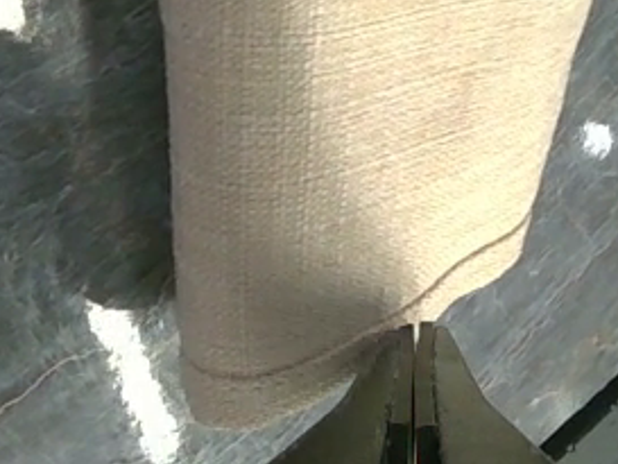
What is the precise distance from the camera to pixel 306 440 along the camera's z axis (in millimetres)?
98

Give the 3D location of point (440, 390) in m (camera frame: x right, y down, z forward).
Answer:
(0.017, 0.020, 0.113)

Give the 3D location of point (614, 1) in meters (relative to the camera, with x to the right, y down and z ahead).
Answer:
(0.071, -0.054, 0.198)

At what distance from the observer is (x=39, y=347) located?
14.0 cm

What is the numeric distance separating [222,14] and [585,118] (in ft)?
0.442

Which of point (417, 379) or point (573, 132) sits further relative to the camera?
point (573, 132)

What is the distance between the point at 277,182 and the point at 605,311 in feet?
0.654

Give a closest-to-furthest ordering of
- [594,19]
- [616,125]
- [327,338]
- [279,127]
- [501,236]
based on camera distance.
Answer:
[279,127]
[327,338]
[501,236]
[594,19]
[616,125]

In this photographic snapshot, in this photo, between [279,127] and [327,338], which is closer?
[279,127]

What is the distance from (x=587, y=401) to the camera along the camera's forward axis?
1.086 feet

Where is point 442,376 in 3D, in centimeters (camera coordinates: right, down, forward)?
(1.8, 2.0, 11.8)

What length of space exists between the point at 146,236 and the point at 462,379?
0.056 m

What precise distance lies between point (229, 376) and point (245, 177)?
0.033m

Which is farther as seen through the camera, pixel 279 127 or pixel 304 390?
pixel 304 390

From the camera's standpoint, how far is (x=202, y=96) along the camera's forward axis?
114mm

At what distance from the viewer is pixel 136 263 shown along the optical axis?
0.145m

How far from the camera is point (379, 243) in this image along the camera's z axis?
134 mm

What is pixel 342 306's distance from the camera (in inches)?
5.34

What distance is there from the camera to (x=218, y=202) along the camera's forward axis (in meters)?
0.121

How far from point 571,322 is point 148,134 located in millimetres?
181

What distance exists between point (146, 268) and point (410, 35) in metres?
0.058

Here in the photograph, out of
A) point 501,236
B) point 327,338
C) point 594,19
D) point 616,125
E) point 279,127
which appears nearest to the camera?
point 279,127

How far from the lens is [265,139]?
115mm
